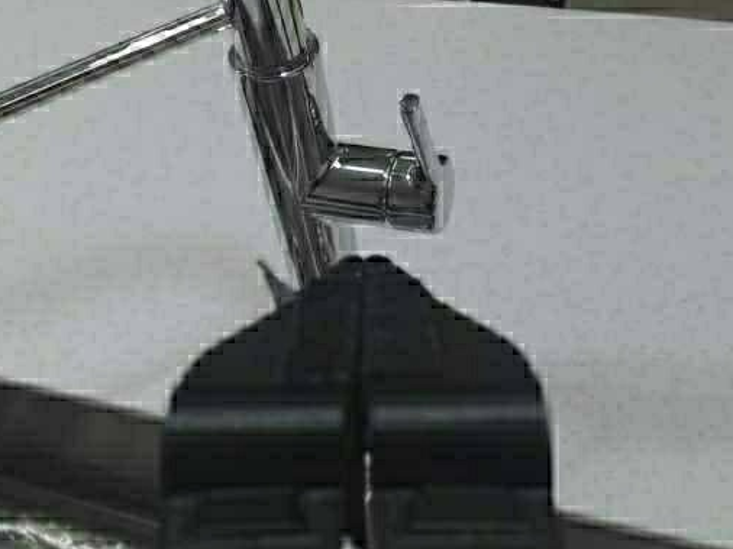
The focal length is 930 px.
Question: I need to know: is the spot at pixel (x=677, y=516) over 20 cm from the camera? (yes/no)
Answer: Yes

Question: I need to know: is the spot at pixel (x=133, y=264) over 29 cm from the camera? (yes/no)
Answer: Yes

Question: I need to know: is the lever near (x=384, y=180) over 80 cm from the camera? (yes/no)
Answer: No

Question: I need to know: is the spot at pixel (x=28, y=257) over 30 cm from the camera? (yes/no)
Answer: Yes

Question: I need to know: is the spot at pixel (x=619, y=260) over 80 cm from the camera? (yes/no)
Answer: No

